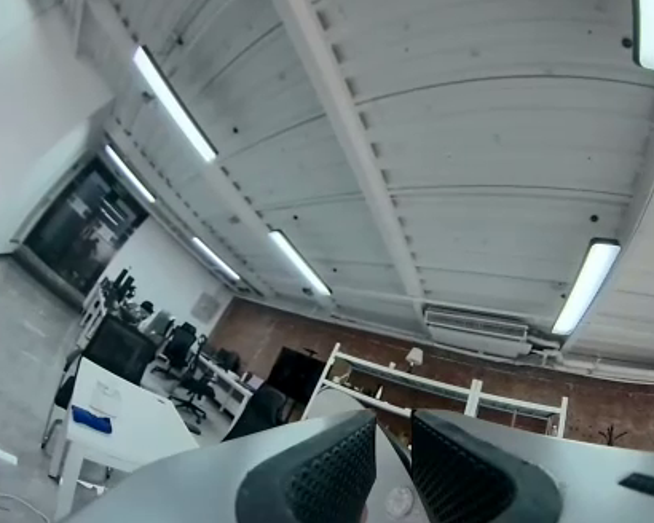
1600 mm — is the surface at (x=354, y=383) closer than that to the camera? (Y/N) N
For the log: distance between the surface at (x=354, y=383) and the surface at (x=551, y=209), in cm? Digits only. 331.8
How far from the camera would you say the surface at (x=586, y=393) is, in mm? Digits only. 1578
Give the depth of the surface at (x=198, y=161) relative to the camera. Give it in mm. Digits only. 3010
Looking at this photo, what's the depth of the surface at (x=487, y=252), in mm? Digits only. 1871
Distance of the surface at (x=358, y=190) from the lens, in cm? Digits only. 218.5
